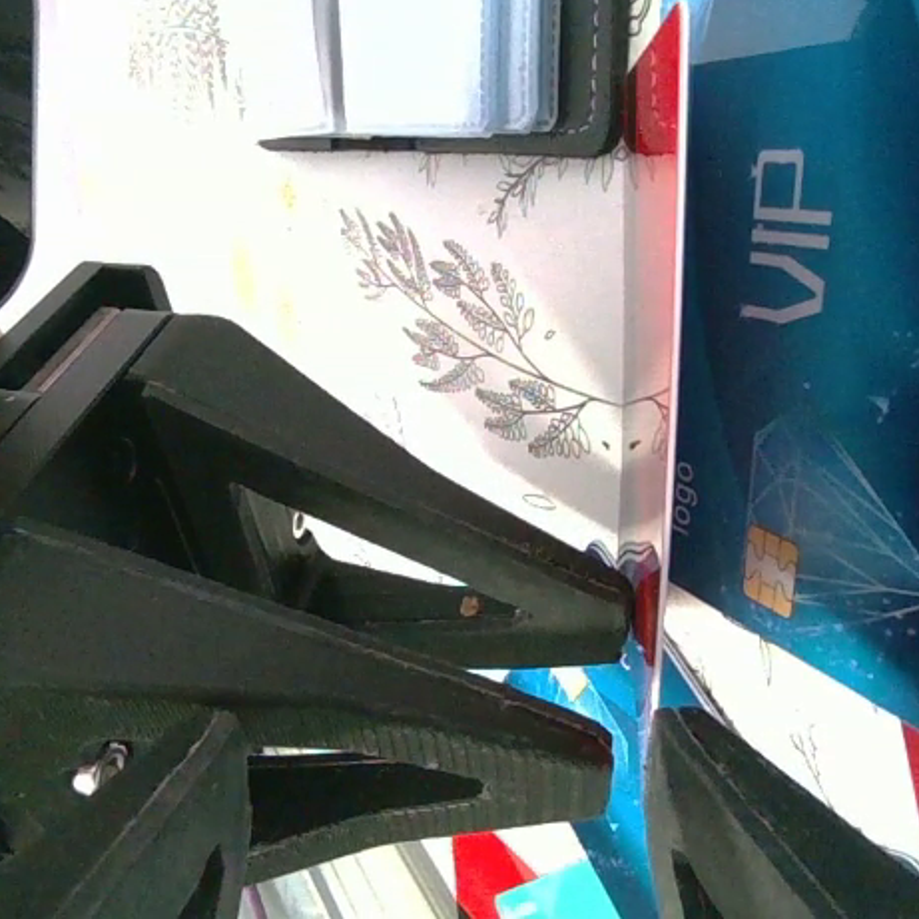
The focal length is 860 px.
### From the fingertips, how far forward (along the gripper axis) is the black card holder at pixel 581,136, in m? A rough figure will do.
0.07

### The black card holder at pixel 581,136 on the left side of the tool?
no

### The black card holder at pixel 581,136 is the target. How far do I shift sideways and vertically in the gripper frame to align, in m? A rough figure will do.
0.02 right, then 0.06 up

